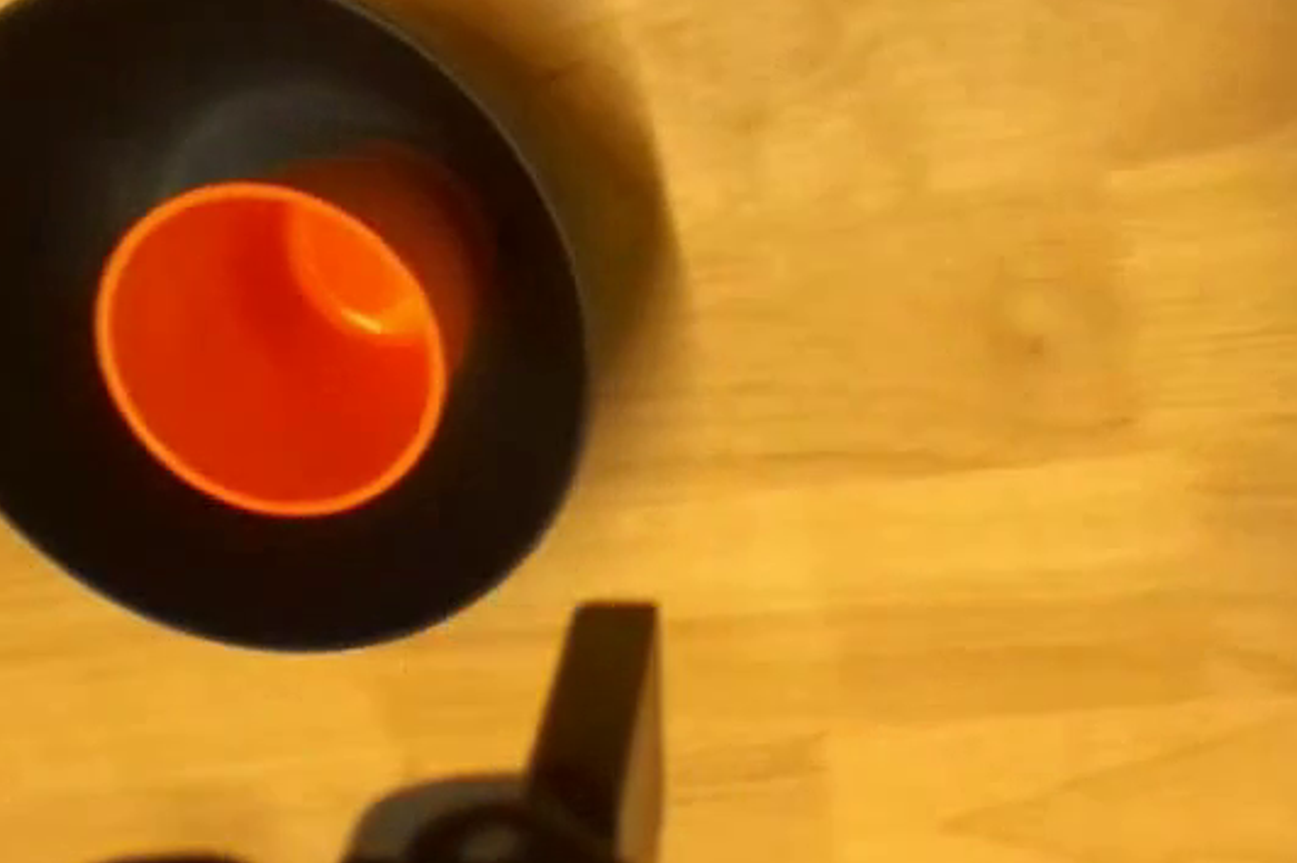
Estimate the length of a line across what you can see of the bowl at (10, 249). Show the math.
Actual size ~ 16.1 cm
Edge pixels: (15, 529), (460, 84)
Apparent size = sqrt((460 - 15)**2 + (529 - 84)**2) = 629 px
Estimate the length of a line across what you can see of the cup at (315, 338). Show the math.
Actual size ~ 8.9 cm
Edge pixels: (107, 388), (480, 300)
Apparent size = sqrt((480 - 107)**2 + (388 - 300)**2) = 383 px
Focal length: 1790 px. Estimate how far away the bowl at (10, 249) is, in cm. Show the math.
Depth = focal length * actual size / apparent size = 1790 * 16.1 / 629 = 45.8 cm
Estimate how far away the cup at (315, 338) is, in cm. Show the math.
Depth = focal length * actual size / apparent size = 1790 * 8.9 / 383 = 41.6 cm
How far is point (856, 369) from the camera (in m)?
0.469
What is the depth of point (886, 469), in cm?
48.0
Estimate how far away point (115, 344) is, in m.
0.420
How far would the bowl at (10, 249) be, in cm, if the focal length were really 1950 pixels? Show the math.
Depth = focal length * actual size / apparent size = 1950 * 16.1 / 629 = 49.9 cm
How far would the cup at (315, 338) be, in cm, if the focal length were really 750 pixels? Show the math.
Depth = focal length * actual size / apparent size = 750 * 8.9 / 383 = 17.4 cm
